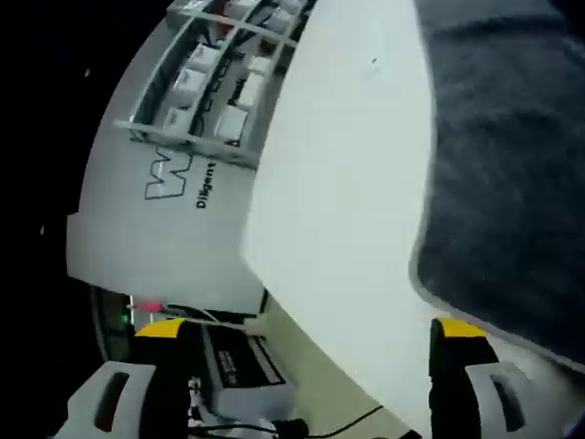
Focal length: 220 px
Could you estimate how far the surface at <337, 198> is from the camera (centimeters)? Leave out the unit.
31.6

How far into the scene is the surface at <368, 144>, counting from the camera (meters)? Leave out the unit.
0.273

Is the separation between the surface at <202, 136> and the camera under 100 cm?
No.

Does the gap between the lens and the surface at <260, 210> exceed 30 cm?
Yes.

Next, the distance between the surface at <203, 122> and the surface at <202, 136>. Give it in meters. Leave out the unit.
0.179

